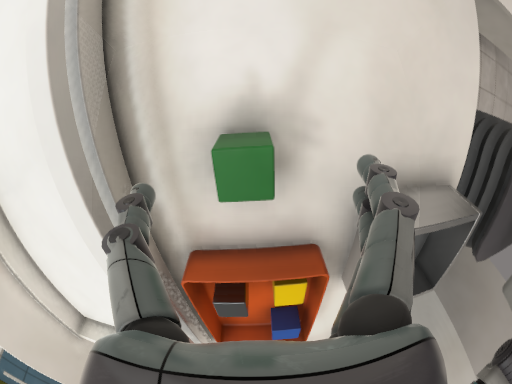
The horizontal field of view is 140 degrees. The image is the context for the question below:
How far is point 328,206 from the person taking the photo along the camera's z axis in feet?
0.698

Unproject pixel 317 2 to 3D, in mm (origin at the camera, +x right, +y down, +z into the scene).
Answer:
(50, -153, 114)

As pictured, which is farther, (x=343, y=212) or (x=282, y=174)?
(x=343, y=212)

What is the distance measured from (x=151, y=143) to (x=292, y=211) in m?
0.156

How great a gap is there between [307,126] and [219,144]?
3.08 inches

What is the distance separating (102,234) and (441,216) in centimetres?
29.8

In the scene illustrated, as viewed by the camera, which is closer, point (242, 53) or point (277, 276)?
point (242, 53)

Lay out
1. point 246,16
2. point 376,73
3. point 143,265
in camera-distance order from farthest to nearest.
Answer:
point 376,73 > point 246,16 > point 143,265

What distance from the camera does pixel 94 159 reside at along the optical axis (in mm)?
138

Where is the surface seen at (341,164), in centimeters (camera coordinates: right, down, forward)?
(8.2, -2.6, 18.8)

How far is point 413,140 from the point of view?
174 mm

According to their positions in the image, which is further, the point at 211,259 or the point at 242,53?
the point at 211,259

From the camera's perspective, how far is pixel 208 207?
211 millimetres

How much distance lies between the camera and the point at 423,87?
0.144 metres

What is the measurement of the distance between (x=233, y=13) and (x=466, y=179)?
1.702 feet

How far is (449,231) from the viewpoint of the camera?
0.634 feet

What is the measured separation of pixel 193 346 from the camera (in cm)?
3.4

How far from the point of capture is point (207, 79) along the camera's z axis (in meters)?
0.149

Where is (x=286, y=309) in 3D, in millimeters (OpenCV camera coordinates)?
(50, 192, 303)

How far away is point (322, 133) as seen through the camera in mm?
173

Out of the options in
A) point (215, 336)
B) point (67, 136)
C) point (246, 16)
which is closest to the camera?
point (67, 136)

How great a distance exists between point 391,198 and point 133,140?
20.5 cm

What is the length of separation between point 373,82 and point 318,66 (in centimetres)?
5.4
